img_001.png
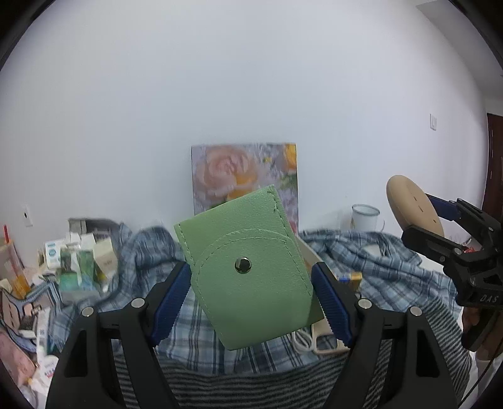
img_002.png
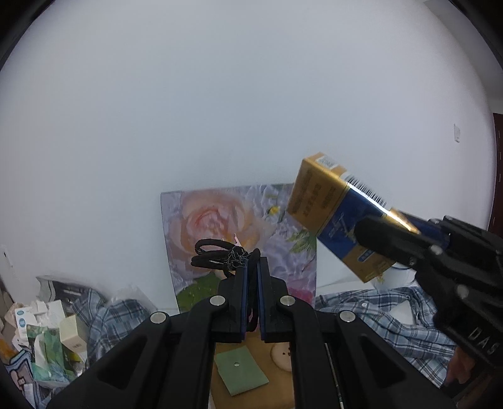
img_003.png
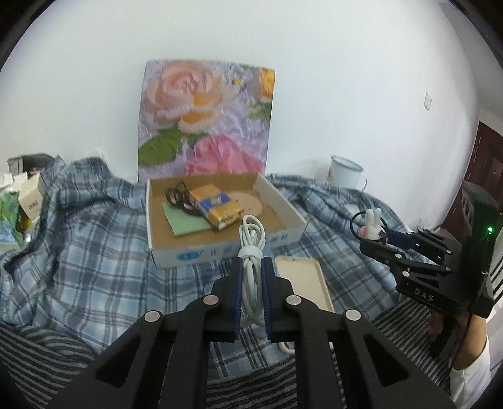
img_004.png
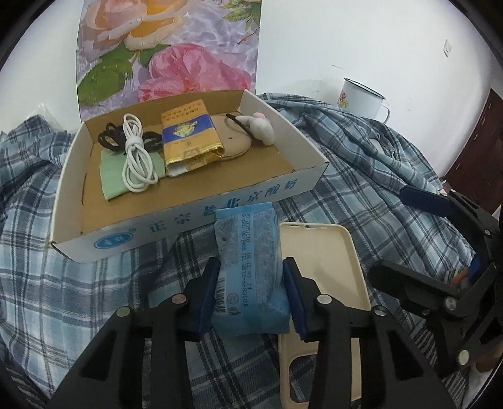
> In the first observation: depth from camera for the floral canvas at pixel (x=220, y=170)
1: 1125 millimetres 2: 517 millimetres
2
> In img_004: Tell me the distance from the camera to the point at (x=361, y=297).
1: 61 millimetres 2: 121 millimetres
2
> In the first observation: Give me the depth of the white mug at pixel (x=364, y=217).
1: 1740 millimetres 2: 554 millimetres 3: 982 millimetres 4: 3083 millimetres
2
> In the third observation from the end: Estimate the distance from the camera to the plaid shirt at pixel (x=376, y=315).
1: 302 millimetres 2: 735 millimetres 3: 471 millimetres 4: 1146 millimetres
1
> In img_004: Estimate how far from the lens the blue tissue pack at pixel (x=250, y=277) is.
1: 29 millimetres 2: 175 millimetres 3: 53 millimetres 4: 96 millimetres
4
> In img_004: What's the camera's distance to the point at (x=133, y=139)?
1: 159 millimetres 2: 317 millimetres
1
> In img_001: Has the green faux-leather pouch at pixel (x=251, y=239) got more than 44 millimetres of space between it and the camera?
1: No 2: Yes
2
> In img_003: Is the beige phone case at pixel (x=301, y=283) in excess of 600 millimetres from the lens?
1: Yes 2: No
2
